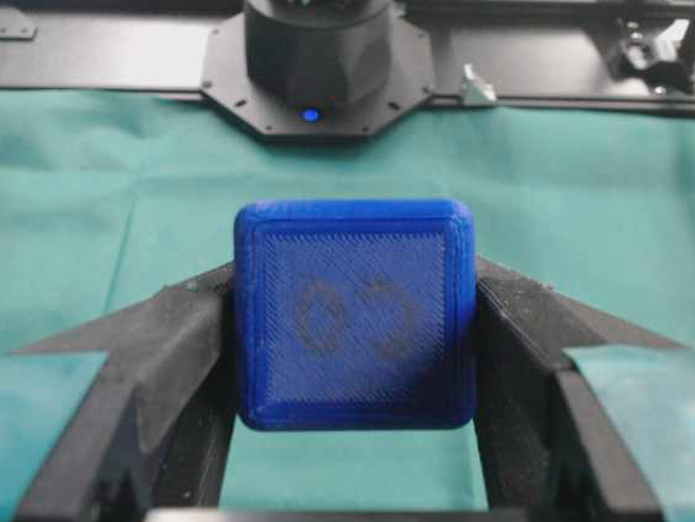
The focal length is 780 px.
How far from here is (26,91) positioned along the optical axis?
653 millimetres

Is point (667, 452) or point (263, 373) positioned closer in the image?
point (667, 452)

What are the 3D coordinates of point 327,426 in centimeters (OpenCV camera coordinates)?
(-0.3, 2.9, 13.7)

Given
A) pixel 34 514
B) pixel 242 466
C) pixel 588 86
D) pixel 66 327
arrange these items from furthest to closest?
pixel 588 86
pixel 66 327
pixel 242 466
pixel 34 514

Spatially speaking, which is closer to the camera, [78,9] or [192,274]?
[192,274]

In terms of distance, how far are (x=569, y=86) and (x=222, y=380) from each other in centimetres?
63.4

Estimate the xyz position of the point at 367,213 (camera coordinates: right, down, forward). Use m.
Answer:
(0.003, -0.008, 0.136)

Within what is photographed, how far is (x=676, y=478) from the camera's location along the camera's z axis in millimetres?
89

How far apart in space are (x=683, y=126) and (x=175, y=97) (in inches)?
17.08

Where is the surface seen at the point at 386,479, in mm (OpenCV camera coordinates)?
(23, 128, 456)

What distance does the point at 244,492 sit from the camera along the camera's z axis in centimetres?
44.8

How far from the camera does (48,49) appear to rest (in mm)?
713

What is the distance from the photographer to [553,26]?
76.7cm

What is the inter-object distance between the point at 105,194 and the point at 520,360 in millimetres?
521

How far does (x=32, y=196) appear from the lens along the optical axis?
0.59 metres

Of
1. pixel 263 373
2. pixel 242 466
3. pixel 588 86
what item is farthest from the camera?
pixel 588 86

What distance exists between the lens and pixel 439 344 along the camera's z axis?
5.39 inches

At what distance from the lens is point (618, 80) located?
71.6cm

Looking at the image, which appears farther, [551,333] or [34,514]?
[551,333]

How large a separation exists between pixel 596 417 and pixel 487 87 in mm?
598

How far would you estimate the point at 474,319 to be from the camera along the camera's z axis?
0.478 feet

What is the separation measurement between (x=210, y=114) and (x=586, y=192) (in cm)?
31.4

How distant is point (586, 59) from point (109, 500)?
0.73m
